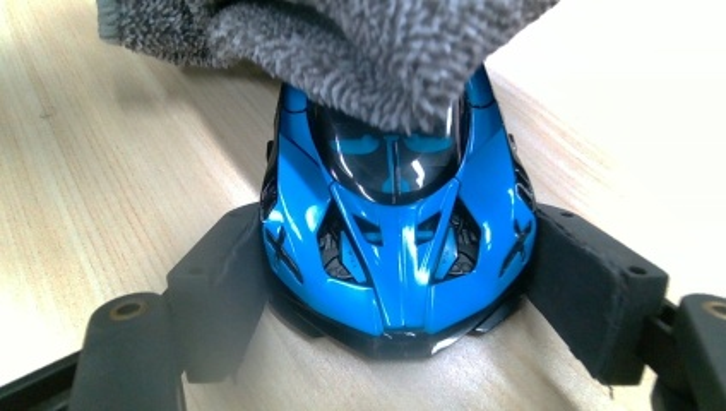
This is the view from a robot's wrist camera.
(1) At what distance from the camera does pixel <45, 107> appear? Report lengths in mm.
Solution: 140
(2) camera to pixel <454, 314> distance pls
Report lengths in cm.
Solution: 7.7
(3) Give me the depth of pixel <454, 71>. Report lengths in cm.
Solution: 8.4
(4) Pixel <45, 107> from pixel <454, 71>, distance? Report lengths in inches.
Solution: 6.0
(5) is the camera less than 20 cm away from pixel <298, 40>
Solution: Yes
